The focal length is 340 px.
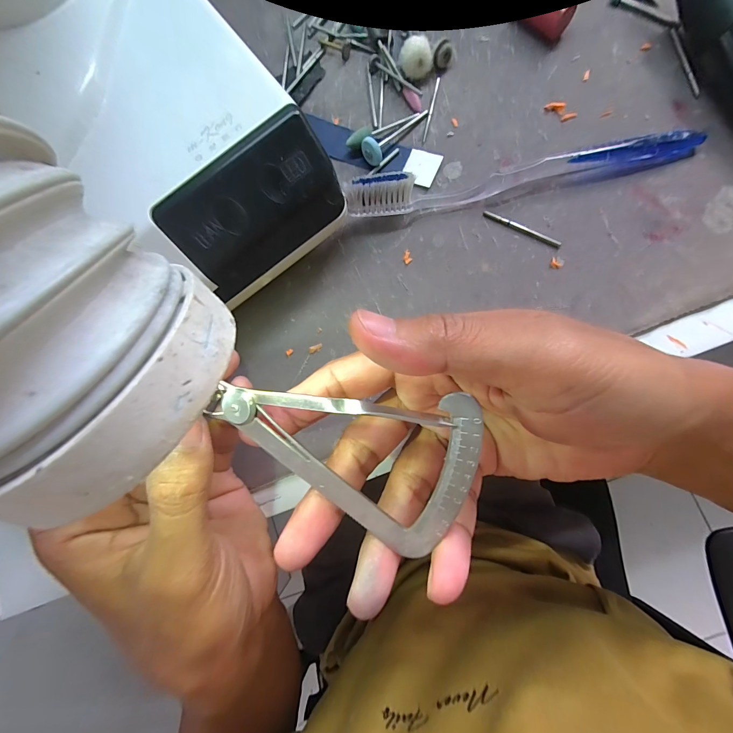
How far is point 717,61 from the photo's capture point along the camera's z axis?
0.17 metres

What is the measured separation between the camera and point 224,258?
149 mm

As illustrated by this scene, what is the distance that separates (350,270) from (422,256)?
41mm

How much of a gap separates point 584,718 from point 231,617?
184 millimetres

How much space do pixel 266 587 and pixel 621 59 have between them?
1.127 feet

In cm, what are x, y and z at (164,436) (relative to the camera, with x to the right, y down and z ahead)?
(-3.7, 1.3, 6.2)

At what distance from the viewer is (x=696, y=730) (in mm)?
175

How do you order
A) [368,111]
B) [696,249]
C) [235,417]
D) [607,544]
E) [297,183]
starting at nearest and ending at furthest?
[235,417], [297,183], [696,249], [368,111], [607,544]

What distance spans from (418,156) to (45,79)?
169 millimetres

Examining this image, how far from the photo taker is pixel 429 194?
0.19 metres

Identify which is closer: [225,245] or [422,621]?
[225,245]

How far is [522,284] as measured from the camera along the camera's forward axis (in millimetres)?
183

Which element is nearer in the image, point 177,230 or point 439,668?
point 177,230

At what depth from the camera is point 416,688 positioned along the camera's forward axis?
0.750ft

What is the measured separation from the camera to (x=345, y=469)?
0.412 feet

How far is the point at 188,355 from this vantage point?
6.5 centimetres

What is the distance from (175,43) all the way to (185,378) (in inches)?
6.72

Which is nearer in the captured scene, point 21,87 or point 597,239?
point 21,87

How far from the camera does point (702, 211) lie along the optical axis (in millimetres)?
178

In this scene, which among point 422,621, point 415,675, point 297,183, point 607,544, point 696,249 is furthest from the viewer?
point 607,544

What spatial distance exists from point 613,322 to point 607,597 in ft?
0.93

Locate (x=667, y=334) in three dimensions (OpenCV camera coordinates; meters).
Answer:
(0.156, -0.017, 0.175)

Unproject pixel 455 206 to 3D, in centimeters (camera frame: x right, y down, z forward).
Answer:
(5.0, -9.1, 19.2)
